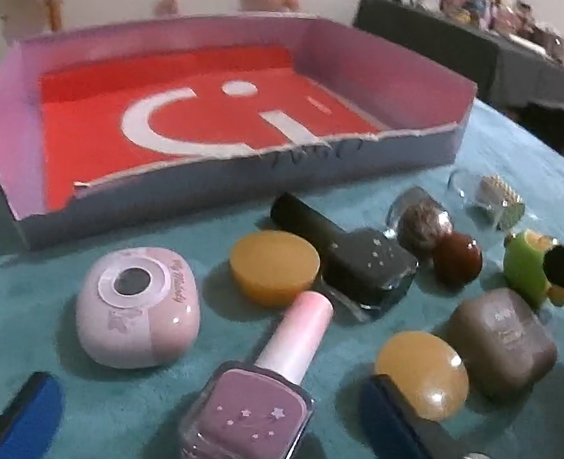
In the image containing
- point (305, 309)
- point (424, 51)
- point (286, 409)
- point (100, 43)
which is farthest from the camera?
point (424, 51)

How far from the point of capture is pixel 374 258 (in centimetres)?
16.7

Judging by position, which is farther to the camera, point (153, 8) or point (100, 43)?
point (153, 8)

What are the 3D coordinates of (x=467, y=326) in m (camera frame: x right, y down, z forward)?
(0.077, 0.037, 0.148)

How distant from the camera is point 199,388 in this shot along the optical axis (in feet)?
0.424

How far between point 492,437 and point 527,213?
196mm

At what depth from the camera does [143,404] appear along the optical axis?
120 mm

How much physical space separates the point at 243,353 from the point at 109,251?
0.082 meters

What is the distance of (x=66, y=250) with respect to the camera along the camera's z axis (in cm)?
17.1

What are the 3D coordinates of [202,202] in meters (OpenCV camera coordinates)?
(-0.040, -0.014, 0.202)

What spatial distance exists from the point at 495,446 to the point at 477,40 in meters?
1.255

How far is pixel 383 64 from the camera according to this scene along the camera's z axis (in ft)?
1.119

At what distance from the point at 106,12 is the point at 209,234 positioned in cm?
121.4

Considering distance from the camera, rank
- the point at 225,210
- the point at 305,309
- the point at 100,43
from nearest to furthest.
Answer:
the point at 305,309 → the point at 225,210 → the point at 100,43

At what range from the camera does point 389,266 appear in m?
0.165

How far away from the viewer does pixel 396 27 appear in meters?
1.324

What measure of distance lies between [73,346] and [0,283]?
0.056 meters

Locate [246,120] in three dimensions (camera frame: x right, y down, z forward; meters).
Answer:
(-0.026, -0.086, 0.306)

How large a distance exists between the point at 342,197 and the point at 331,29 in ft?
0.802

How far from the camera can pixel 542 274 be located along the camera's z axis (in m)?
0.172

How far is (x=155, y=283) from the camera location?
0.440ft

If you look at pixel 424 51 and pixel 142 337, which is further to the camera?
pixel 424 51
